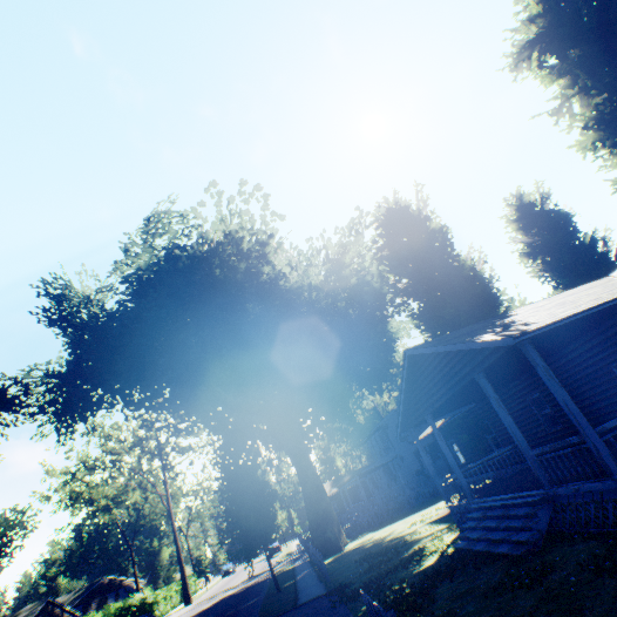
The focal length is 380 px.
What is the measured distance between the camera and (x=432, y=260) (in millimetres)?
25787

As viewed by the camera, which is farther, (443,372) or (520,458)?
(520,458)

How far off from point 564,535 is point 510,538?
1311mm

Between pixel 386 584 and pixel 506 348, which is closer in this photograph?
pixel 506 348

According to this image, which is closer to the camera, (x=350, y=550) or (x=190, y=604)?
(x=350, y=550)

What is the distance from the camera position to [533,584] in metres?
7.70

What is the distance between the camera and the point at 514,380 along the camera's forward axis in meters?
17.2

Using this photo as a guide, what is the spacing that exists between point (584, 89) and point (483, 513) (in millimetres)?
22430

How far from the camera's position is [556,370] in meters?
14.7

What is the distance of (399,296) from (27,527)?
48.4 meters

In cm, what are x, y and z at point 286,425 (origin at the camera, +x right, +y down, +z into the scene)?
(-181, 1003, 3260)

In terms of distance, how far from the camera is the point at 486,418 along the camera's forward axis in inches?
799

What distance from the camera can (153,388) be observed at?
103 ft

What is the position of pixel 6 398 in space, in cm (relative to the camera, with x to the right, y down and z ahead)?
(-1980, 588, 2552)

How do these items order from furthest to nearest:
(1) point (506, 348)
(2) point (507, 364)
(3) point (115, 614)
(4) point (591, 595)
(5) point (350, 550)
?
(3) point (115, 614) > (5) point (350, 550) > (2) point (507, 364) > (1) point (506, 348) > (4) point (591, 595)

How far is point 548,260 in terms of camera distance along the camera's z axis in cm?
2716

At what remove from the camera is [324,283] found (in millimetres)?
26290

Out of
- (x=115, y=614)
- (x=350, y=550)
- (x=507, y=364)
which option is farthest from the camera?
(x=115, y=614)

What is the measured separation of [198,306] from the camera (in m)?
25.8

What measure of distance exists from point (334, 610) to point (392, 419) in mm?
29794

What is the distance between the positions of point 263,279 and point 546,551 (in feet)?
79.4

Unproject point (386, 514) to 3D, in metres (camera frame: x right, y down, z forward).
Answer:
(7.66, 20.03, 36.70)

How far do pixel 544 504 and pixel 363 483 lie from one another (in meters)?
57.9
